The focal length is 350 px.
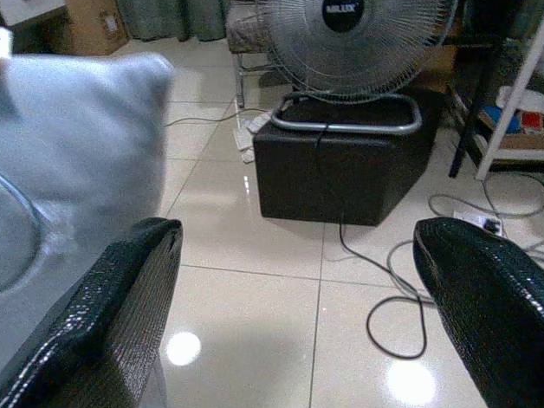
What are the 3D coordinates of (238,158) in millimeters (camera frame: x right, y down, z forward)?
(-132, -182, 1394)

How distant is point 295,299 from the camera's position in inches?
36.55

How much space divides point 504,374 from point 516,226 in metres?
1.170

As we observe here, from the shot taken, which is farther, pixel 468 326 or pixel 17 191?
pixel 17 191

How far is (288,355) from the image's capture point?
0.832 metres

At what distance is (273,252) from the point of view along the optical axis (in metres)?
1.042

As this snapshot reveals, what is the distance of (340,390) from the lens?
2.529ft

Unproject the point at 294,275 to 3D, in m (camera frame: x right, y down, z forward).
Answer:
(0.061, 0.197, 0.979)

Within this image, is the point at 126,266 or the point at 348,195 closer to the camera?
the point at 126,266

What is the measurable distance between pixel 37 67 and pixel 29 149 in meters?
0.044

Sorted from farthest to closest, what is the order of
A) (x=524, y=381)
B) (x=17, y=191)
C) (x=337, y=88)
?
(x=337, y=88), (x=17, y=191), (x=524, y=381)

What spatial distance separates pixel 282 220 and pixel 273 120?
1.070ft

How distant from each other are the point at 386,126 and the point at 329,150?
15.3 cm

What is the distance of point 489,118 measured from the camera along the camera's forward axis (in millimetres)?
1137

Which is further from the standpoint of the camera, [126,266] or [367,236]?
[367,236]

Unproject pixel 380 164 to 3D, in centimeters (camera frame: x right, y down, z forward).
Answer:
(28.3, -10.4, 91.6)

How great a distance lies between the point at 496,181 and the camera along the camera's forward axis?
46.19 inches

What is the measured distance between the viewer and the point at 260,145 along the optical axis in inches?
37.68

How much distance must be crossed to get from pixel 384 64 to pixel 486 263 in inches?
34.54

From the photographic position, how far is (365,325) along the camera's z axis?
863 millimetres

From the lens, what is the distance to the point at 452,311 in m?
0.086

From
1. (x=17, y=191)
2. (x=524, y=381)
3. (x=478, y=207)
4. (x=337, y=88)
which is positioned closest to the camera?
(x=524, y=381)

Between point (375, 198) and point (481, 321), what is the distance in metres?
0.960
